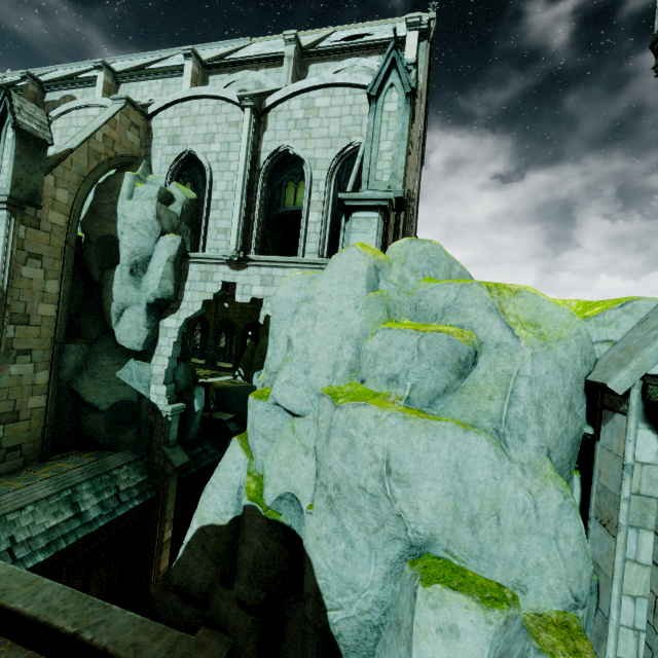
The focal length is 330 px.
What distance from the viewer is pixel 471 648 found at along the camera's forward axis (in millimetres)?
3146

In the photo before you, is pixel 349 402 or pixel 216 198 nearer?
pixel 349 402

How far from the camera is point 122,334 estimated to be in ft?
44.2

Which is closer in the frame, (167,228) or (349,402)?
(349,402)

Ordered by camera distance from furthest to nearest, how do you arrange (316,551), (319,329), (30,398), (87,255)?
(87,255) > (30,398) > (319,329) > (316,551)

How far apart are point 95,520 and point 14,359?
6.08 meters

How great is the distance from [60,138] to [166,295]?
10835 mm

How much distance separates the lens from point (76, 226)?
1241 cm

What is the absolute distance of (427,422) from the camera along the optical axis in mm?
4148

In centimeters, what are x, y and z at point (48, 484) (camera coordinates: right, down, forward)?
(-916, 509, 1076)

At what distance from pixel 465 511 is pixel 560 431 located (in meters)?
1.75

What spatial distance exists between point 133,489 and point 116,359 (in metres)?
5.28

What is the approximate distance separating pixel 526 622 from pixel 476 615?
1.02m

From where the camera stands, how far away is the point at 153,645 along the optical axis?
577 centimetres

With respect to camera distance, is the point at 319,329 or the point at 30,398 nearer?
the point at 319,329

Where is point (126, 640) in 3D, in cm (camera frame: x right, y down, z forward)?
(-356, 549, 580)

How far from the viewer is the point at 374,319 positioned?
6031mm

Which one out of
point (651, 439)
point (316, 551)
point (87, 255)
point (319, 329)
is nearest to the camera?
point (651, 439)

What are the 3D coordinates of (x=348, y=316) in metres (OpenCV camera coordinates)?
(0.36, -0.24, 6.24)

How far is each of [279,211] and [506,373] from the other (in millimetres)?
25771

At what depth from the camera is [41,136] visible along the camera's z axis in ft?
36.0

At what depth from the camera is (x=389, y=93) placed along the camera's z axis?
746cm

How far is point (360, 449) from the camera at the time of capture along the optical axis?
433cm
